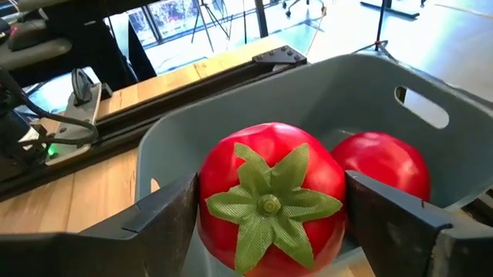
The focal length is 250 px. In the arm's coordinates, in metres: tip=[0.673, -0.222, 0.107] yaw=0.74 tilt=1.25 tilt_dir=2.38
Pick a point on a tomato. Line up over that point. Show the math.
Tomato: at (269, 204)
Going straight down, the gripper lands at: (275, 181)
Error right in the picture ≈ -0.002 m
Error up in the picture ≈ -0.020 m
Picture right, in the arm's axes = (cos(yaw), sin(yaw)) = (cos(0.74), sin(0.74)) = (0.738, 0.674)
Picture up, in the arm's axes = (-sin(yaw), cos(yaw)) = (-0.674, 0.738)
Move = error right × picture right + error up × picture up = -0.002 × (0.738, 0.674) + (-0.020) × (-0.674, 0.738) = (0.012, -0.016) m
New position = tip + move = (0.673, -0.222) + (0.012, -0.016) = (0.685, -0.238) m
Distance to move = √(0.012² + (-0.016)²) = 0.02000 m
Lined up before the move (within 0.02 m)? 0.02000 ≥ 0.02, so no
